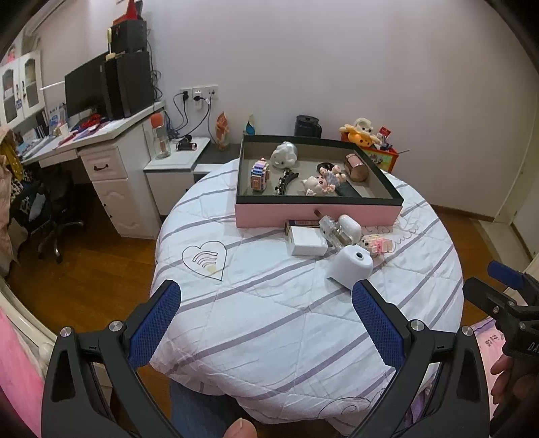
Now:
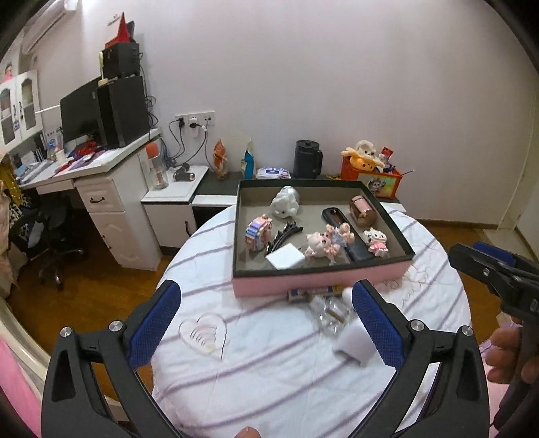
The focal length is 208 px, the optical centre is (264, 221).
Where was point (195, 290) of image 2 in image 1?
[199, 222]
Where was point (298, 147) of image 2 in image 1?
[298, 121]
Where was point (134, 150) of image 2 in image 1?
[139, 120]
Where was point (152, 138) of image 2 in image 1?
[157, 110]
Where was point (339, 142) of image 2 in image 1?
[338, 119]
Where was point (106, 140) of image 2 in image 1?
[112, 111]
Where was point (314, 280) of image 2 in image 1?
[310, 211]
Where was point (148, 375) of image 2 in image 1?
hidden
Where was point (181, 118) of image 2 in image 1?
[185, 91]
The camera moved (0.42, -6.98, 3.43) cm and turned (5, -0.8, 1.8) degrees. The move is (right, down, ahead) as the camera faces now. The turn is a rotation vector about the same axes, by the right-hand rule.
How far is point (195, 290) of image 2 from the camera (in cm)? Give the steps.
Same point in image 1: (199, 222)
Lens distortion: too large to triangulate
Depth by eye ≈ 28.3 cm
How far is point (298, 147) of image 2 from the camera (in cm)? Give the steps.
Same point in image 1: (298, 121)
Lens distortion: too large to triangulate
Depth by eye ≈ 107.1 cm
